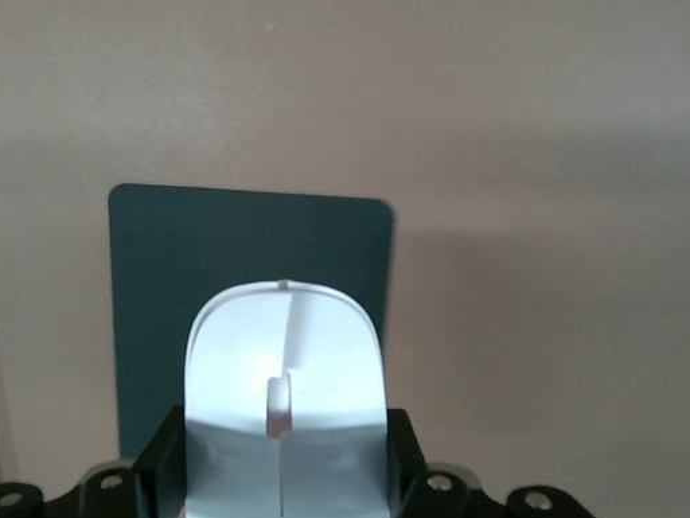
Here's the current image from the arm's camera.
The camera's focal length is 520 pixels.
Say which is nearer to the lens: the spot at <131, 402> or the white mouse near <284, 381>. the white mouse near <284, 381>
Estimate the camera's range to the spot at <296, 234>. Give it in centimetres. 29.0 centimetres
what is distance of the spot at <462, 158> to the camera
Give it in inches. 10.9 inches
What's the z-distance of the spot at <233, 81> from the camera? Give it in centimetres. 27.4 centimetres
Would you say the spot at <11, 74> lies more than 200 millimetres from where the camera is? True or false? true
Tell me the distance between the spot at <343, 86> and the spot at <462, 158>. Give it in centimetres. 7.3 centimetres
